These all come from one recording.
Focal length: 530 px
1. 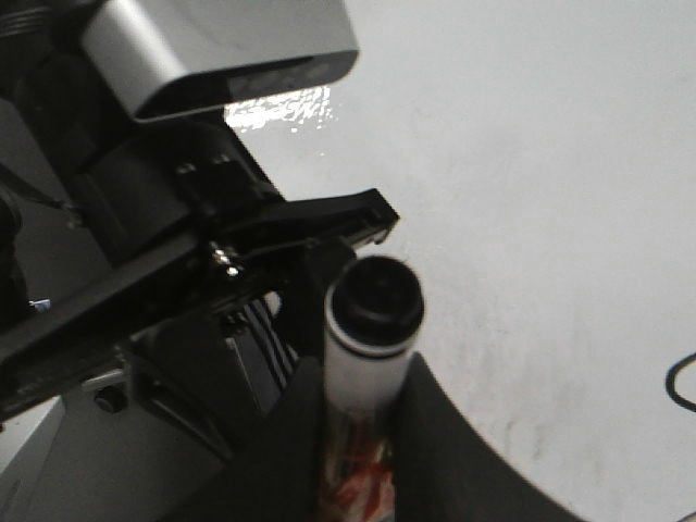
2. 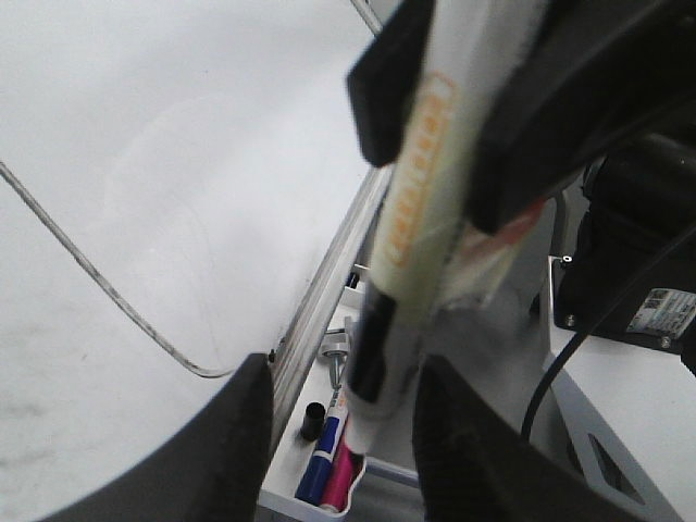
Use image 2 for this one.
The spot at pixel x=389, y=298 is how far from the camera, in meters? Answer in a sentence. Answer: The z-distance from the camera to the spot at pixel x=389, y=298 is 0.098m.
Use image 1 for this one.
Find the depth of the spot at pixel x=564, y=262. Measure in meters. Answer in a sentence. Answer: From where the picture was taken, the spot at pixel x=564, y=262 is about 0.275m away.
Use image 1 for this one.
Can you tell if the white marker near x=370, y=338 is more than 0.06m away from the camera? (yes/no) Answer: yes
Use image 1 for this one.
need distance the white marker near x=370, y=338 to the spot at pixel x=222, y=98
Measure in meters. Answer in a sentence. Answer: From the white marker near x=370, y=338 to the spot at pixel x=222, y=98 it is 0.095m.
